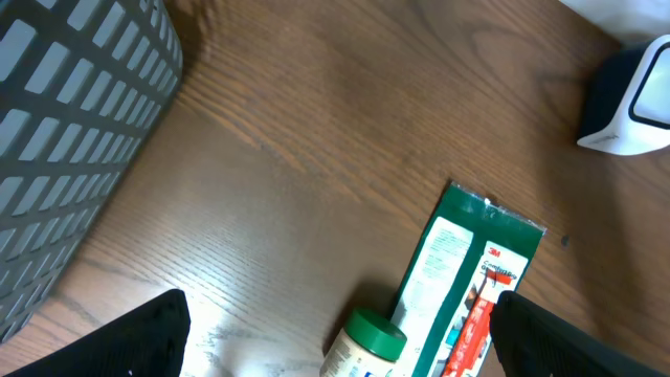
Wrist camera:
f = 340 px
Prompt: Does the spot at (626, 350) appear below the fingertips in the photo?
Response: yes

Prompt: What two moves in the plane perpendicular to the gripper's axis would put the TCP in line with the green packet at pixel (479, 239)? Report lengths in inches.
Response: right by 6.8 inches, down by 6.4 inches

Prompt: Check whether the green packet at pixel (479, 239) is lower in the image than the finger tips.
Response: no

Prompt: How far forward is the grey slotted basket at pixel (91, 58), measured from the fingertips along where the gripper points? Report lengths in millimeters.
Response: ~130 millimeters

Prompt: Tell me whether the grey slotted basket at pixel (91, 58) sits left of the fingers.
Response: yes

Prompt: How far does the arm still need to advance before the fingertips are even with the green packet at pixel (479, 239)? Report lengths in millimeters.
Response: ~272 millimeters

